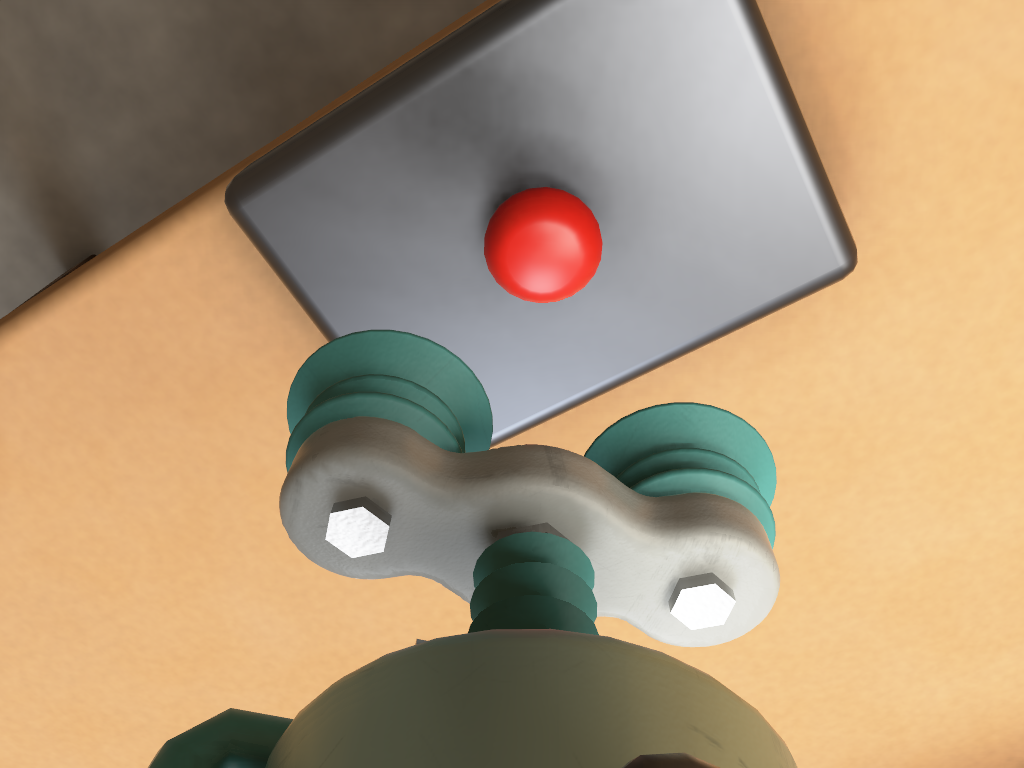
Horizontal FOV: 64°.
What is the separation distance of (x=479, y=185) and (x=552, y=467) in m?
0.14

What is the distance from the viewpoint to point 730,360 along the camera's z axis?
297mm

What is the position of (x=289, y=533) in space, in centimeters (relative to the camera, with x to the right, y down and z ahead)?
(-3.0, 2.0, 11.1)

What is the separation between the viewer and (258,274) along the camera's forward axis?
0.29 metres

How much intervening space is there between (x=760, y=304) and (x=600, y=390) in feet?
0.19

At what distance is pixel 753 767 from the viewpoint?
6.2 cm

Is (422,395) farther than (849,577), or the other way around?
(849,577)

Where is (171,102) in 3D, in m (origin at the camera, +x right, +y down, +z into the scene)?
(-0.424, -0.350, 1.018)

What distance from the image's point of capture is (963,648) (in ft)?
1.19

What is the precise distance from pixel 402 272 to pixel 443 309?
0.056 feet

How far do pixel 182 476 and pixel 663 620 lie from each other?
264 millimetres

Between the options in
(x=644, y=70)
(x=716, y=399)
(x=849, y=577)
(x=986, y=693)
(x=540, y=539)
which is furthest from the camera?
(x=986, y=693)

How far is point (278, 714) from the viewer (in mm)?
400

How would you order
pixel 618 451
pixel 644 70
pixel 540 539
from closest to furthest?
pixel 540 539 → pixel 618 451 → pixel 644 70

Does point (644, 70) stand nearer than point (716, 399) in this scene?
Yes

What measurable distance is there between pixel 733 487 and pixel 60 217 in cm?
119.2

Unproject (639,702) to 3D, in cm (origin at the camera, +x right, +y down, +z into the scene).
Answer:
(1.0, 2.4, 6.2)

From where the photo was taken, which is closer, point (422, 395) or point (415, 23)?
point (422, 395)

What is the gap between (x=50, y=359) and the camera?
30.6cm

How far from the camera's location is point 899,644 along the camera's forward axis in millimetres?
363

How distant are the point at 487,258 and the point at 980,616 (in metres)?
0.28

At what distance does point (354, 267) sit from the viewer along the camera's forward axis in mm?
249

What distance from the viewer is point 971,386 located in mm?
299
